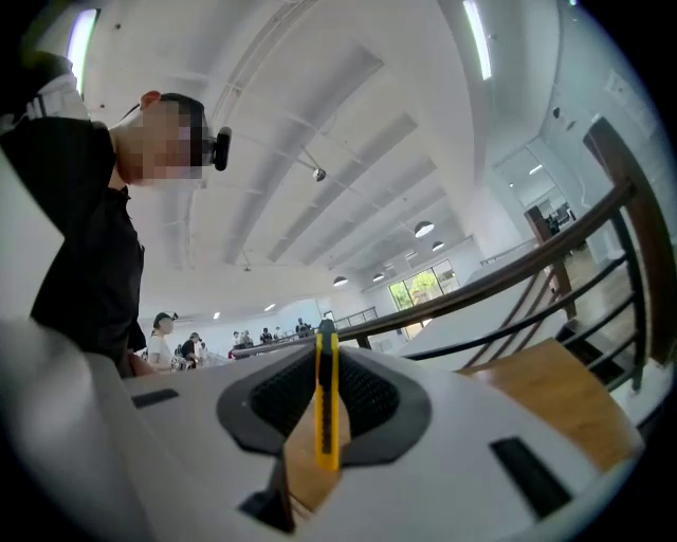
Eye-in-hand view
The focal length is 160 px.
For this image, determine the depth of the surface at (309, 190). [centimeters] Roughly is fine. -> approx. 356 cm
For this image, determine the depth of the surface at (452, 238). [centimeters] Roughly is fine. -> approx. 605 cm
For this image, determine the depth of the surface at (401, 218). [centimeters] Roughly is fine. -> approx. 560 cm
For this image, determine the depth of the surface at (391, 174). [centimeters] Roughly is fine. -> approx. 366 cm
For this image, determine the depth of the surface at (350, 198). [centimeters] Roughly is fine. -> approx. 420 cm
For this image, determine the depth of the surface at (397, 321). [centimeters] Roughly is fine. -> approx. 73 cm
